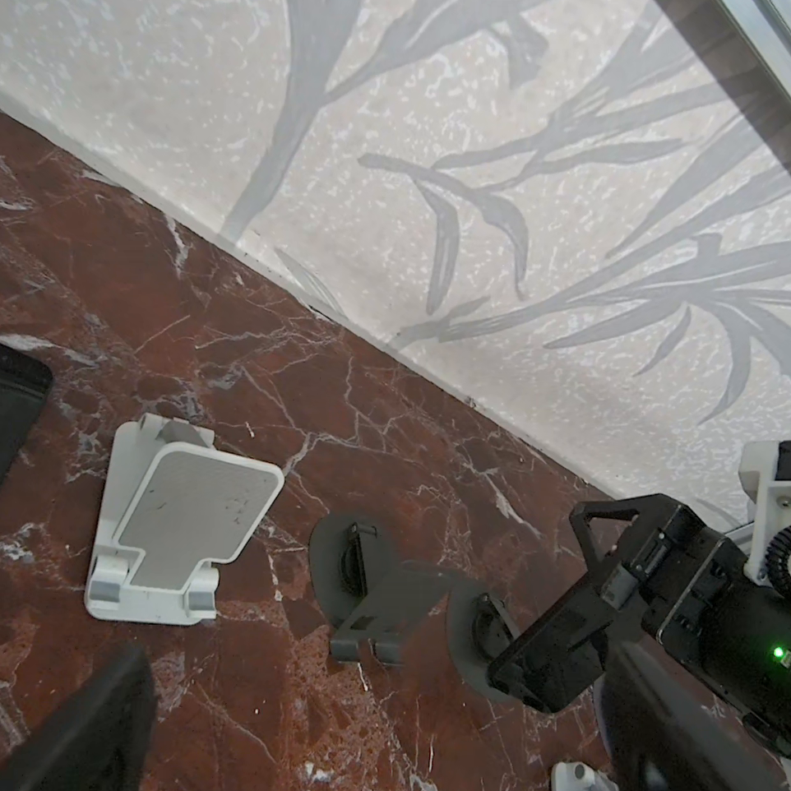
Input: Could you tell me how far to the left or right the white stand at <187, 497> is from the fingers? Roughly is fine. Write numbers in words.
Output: left by nine centimetres
